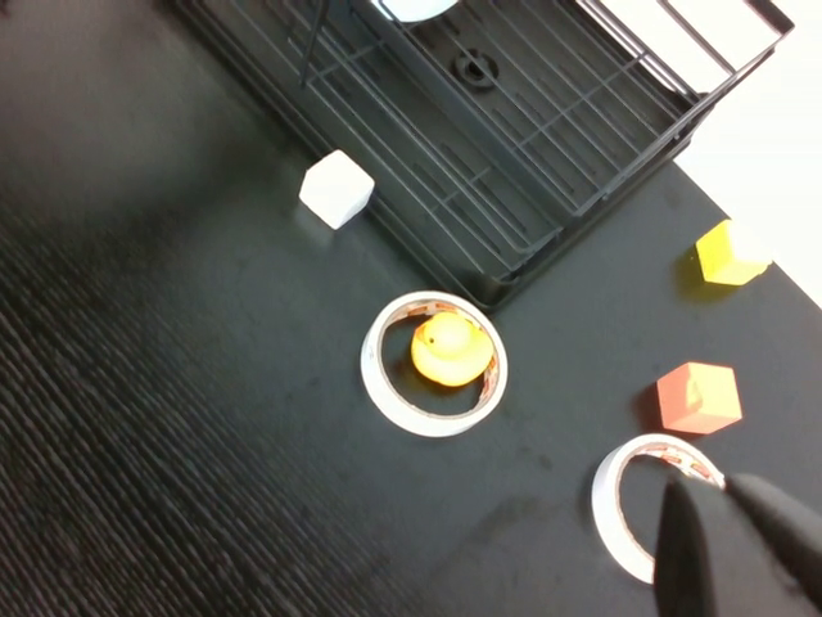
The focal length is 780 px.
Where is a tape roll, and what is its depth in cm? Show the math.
Position in the image: (412, 418)
Edges: (392, 303), (474, 425)
Span in pixels = √((474 - 392)² + (425 - 303)²) = 147 px
Real span ≈ 9.1 cm
Depth = focal length · real span / span in pixels = 780 · 9.1 / 147 = 48.3 cm
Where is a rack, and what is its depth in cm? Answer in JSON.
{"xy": [472, 160], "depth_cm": 56.6}
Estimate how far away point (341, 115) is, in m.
0.539
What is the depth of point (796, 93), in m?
0.606
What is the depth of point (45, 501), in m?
0.401
